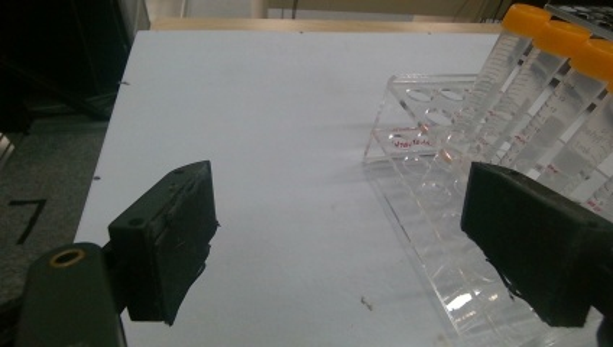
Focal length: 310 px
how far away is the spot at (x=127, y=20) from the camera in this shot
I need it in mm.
I'd say 1270 millimeters.
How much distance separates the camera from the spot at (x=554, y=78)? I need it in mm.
Estimated at 168 millimeters.
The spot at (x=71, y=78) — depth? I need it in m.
About 1.20 meters.
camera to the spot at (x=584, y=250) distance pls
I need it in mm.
65 millimeters.
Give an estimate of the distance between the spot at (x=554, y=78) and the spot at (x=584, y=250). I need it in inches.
approx 6 inches
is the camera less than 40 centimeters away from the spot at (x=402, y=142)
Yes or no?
yes
